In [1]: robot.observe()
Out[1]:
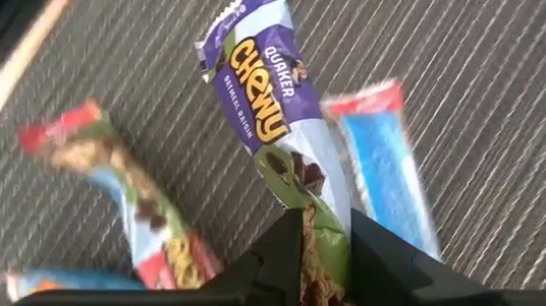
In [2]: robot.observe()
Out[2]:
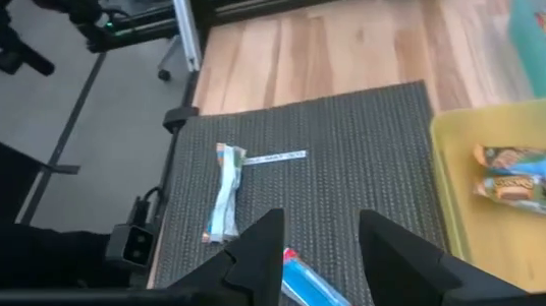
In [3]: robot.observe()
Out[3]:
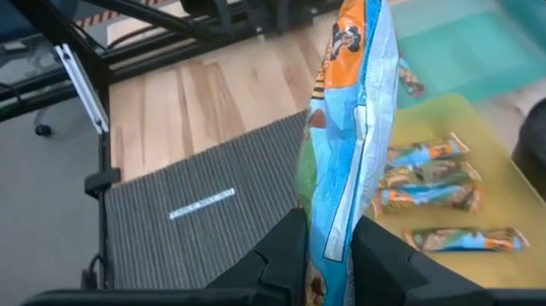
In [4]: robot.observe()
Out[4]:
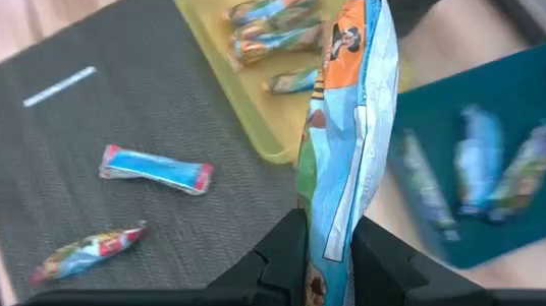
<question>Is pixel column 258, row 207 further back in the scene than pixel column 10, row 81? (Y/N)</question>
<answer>N</answer>
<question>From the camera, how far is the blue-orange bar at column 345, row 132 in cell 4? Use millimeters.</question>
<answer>95</answer>
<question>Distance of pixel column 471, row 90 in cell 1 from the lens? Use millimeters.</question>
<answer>152</answer>
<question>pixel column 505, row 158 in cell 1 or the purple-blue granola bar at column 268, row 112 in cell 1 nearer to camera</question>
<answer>purple-blue granola bar at column 268, row 112 in cell 1</answer>
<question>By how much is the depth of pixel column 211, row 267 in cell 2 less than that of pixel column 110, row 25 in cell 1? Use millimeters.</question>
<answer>117</answer>
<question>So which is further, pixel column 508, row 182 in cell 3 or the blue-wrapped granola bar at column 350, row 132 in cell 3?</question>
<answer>pixel column 508, row 182 in cell 3</answer>
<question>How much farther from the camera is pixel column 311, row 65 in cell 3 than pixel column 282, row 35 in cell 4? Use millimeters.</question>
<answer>141</answer>
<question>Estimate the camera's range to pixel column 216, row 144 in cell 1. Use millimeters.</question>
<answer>167</answer>
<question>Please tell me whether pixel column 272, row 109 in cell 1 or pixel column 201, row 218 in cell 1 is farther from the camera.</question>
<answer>pixel column 201, row 218 in cell 1</answer>
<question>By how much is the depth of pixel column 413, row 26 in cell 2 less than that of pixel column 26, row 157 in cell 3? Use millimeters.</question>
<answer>1260</answer>
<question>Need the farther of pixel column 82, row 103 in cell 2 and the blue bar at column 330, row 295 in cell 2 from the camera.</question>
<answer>pixel column 82, row 103 in cell 2</answer>
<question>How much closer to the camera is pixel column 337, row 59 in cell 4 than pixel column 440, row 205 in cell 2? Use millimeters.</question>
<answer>238</answer>
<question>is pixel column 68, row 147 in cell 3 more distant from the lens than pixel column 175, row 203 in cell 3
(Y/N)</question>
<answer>Y</answer>
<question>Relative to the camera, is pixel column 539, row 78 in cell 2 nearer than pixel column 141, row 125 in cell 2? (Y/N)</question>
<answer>Y</answer>
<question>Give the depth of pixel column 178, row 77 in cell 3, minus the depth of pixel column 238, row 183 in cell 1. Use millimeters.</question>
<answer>461</answer>
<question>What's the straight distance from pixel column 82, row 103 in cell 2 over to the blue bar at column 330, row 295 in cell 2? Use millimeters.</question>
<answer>2231</answer>
